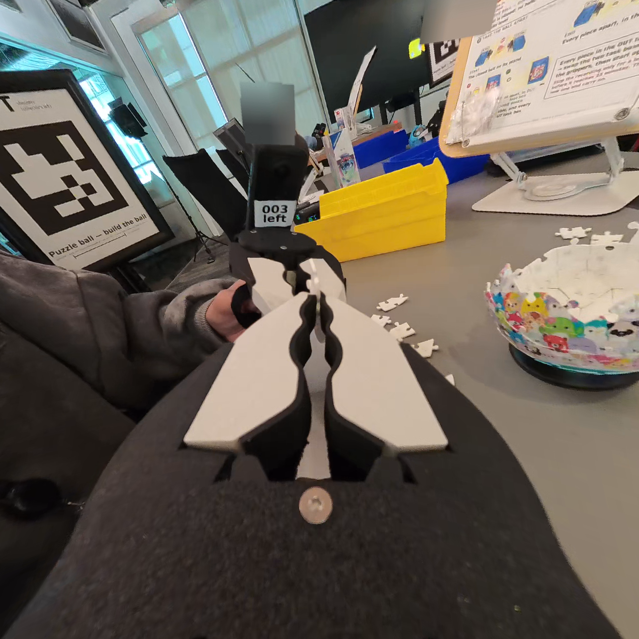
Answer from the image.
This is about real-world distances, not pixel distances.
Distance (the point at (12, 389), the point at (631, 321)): 18.9in
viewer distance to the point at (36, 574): 7.9in
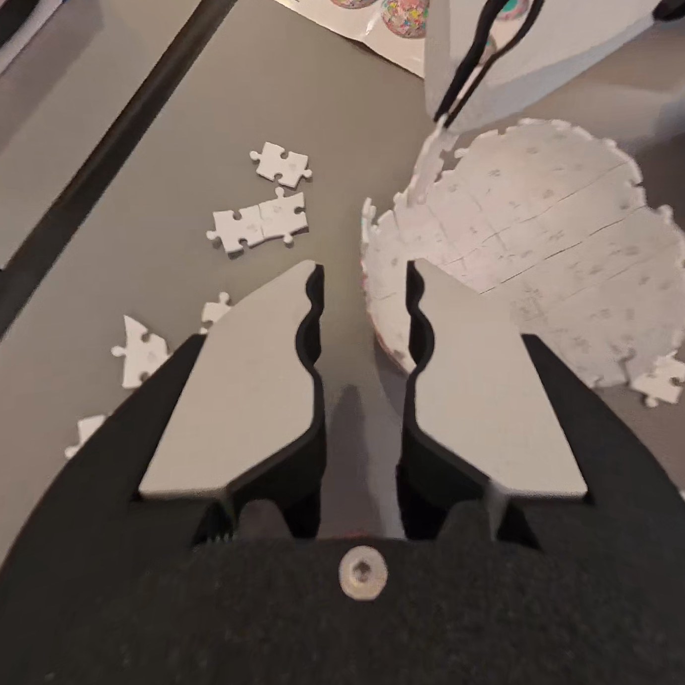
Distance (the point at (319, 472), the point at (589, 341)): 6.3in
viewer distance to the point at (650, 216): 6.1in
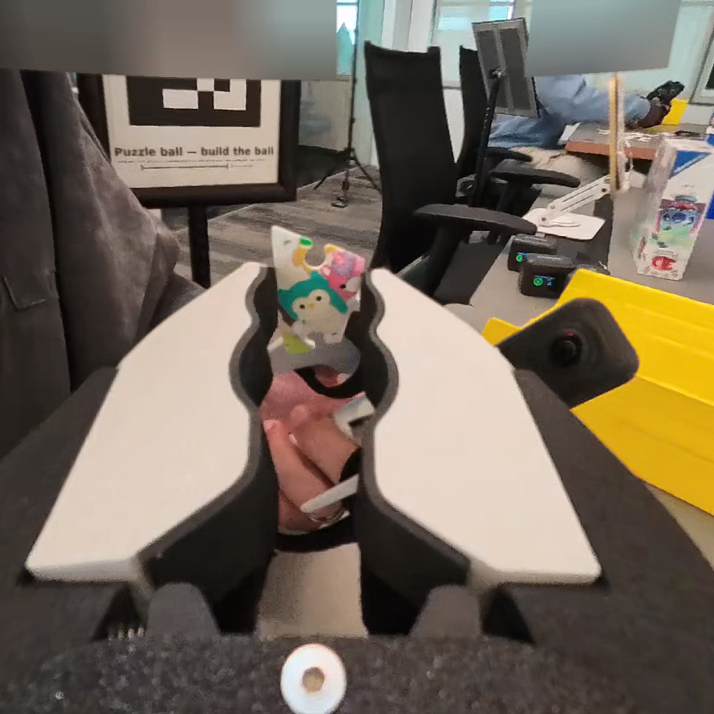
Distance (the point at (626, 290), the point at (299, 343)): 22.7in
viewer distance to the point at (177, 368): 3.6in
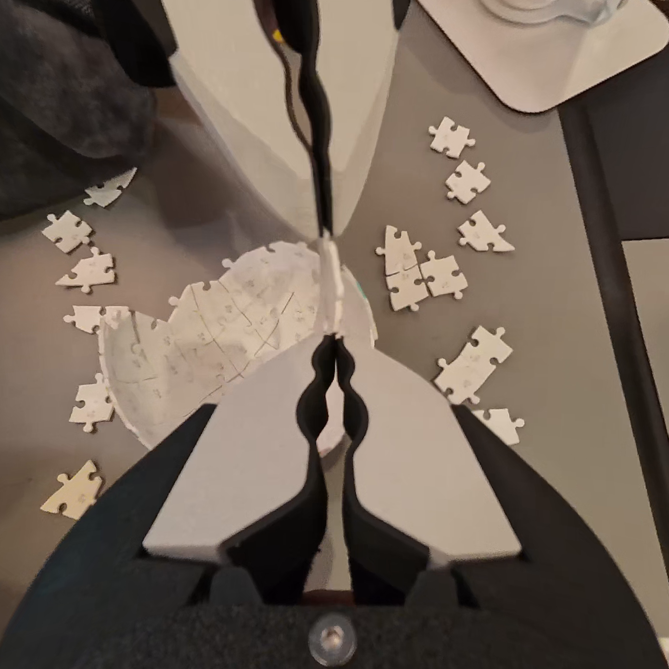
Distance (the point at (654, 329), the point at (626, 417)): 2.7in
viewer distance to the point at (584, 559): 2.3in
